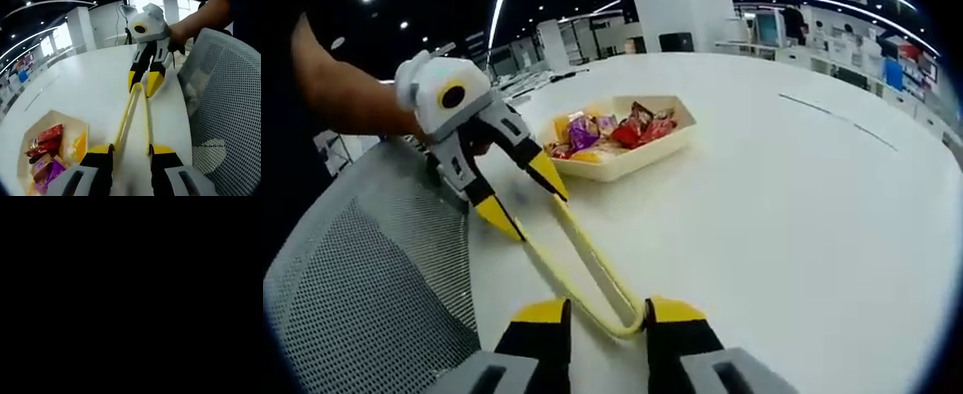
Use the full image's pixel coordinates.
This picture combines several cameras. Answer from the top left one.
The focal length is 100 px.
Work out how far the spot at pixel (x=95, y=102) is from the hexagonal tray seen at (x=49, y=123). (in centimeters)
12.1 centimeters
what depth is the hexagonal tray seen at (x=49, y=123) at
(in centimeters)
15.0 centimeters
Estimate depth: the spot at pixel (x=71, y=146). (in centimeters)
10.5 centimeters
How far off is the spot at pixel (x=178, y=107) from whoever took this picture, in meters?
0.166 meters
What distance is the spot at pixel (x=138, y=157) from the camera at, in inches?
4.3 inches
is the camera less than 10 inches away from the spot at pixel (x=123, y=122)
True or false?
True
